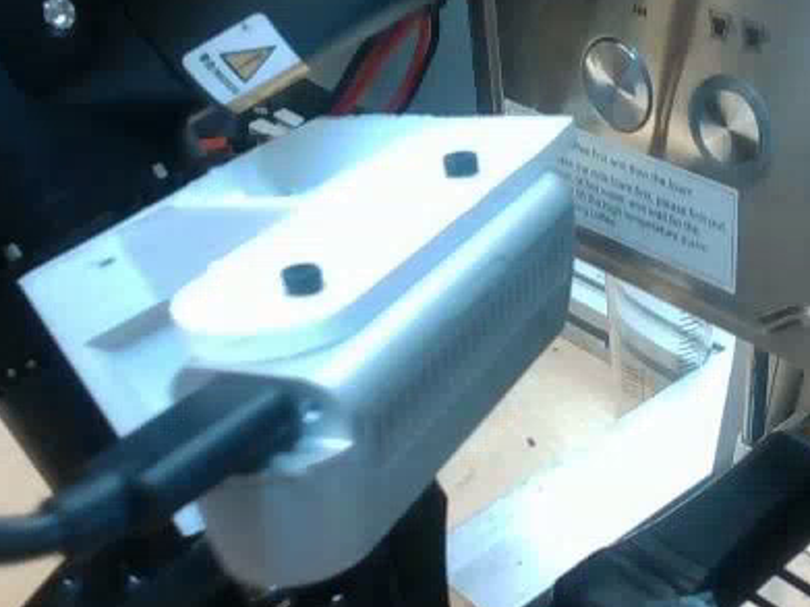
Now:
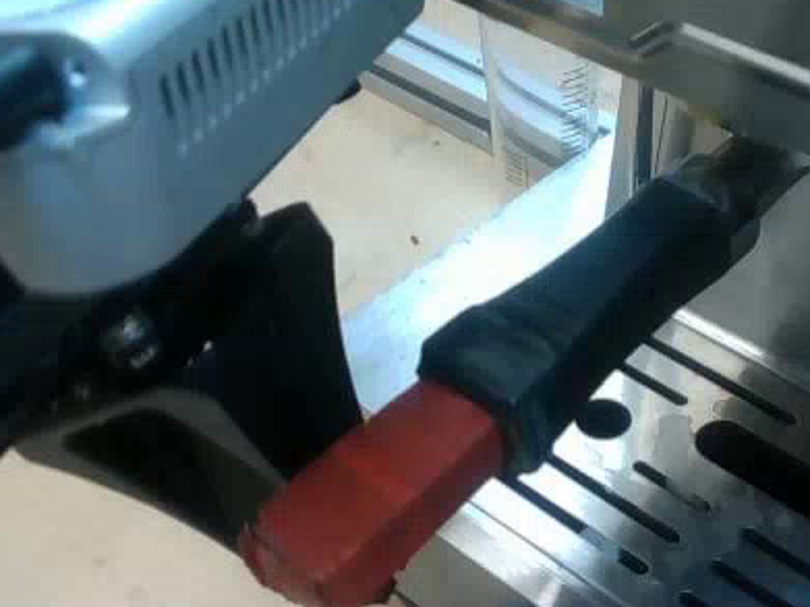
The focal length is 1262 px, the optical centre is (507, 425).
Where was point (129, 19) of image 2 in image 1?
[358, 367]
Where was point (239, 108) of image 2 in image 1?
[434, 423]
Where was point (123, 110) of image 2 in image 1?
[348, 443]
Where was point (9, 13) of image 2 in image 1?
[256, 357]
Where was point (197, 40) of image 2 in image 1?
[409, 374]
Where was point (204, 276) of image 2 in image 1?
hidden
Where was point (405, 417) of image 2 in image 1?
out of view
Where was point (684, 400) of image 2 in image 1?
out of view
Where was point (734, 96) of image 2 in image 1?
out of view
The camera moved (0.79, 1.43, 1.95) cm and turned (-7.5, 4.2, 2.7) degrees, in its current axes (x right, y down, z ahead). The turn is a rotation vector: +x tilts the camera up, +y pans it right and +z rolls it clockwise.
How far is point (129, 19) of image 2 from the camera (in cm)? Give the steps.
Same point in image 1: (358, 367)
Lens distortion: small
With the camera's turn undone = (358, 367) rotated by (7.5, -4.2, -2.7) degrees = (254, 207)
Disparity in y = 207 − 19 = 188 px
Pixels from centre = 207 − 425 = -218 px
Depth = (focal length × move down − pixels from centre × move ahead) ÷ disparity = (1262 × 1.43 − (-218) × 1.95) ÷ 188 = (1804.66 − (-425.1)) ÷ 188 = 2229.76 ÷ 188 = 11.9 cm
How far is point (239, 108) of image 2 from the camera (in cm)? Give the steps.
Same point in image 1: (434, 423)
Lens distortion: small
With the camera's turn undone = (434, 423) rotated by (7.5, -4.2, -2.7) degrees = (336, 262)
Disparity in y = 262 − 108 = 154 px
Pixels from centre = 262 − 425 = -163 px
Depth = (focal length × move down − pixels from centre × move ahead) ÷ disparity = (1262 × 1.43 − (-163) × 1.95) ÷ 154 = (1804.66 − (-317.85)) ÷ 154 = 2122.51 ÷ 154 = 13.8 cm
